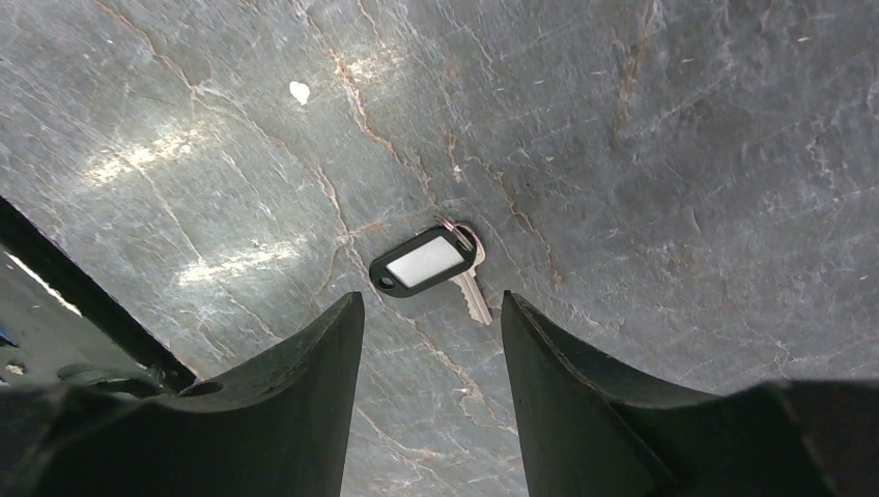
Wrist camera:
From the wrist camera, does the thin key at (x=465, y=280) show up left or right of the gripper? Hmm, right.
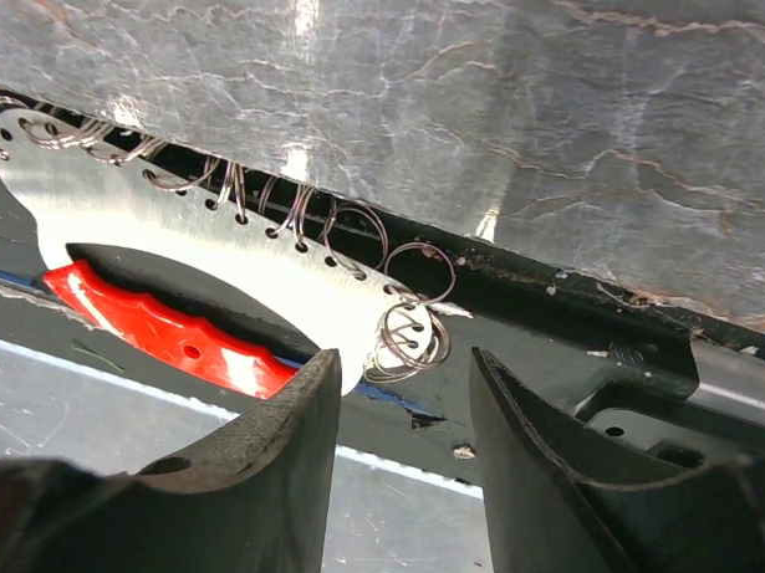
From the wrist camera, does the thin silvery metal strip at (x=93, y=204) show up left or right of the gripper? Hmm, left.
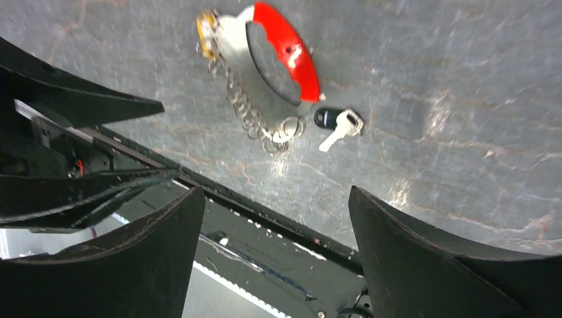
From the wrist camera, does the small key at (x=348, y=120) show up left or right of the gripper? Hmm, right.
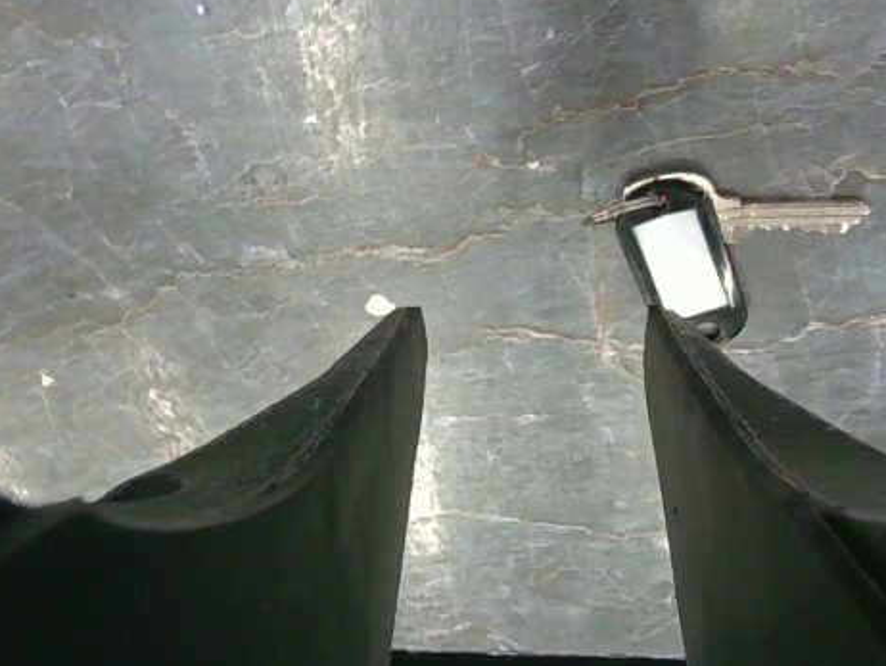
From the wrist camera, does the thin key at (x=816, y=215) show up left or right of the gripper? Hmm, right.
